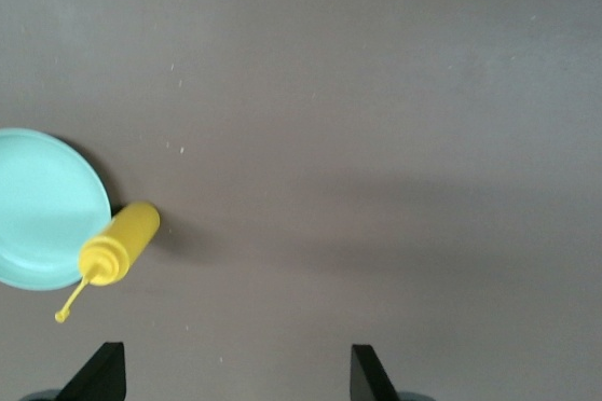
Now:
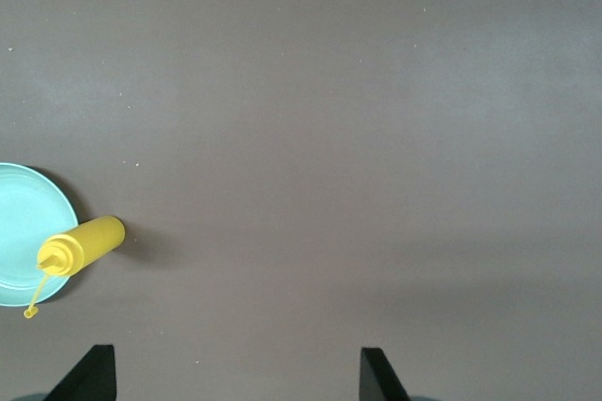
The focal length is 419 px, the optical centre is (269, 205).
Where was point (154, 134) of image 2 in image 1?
[206, 118]
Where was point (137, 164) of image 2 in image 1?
[182, 149]
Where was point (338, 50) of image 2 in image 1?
[428, 49]
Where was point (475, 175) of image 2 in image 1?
[544, 205]
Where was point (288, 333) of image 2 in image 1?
[321, 342]
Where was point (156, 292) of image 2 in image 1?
[188, 287]
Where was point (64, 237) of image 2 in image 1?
[107, 241]
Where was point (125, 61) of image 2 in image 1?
[182, 29]
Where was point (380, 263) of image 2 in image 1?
[428, 283]
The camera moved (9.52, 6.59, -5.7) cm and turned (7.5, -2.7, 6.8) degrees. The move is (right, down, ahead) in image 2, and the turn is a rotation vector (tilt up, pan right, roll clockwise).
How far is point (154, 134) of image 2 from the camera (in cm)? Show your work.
In image 1: (206, 118)
Lens distortion: small
Corrected for the turn = (206, 118) rotated by (-7.5, 2.7, -6.8) degrees = (221, 181)
Shift in x = 221 - 154 = 67 px
Pixels from centre = 221 - 269 = -48 px
Depth = (focal length × move right - pixels from centre × move ahead) / shift = (419 × 9.52 - (-48) × (-5.7)) / 67 = (3988.88 - 273.6) / 67 = 3715.28 / 67 = 55.5 cm
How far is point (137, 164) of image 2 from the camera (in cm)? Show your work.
In image 1: (182, 149)
Lens distortion: small
Corrected for the turn = (182, 149) rotated by (-7.5, 2.7, -6.8) degrees = (200, 214)
Shift in x = 200 - 137 = 63 px
Pixels from centre = 200 - 269 = -69 px
Depth = (focal length × move right - pixels from centre × move ahead) / shift = (419 × 9.52 - (-69) × (-5.7)) / 63 = (3988.88 - 393.3) / 63 = 3595.58 / 63 = 57.1 cm
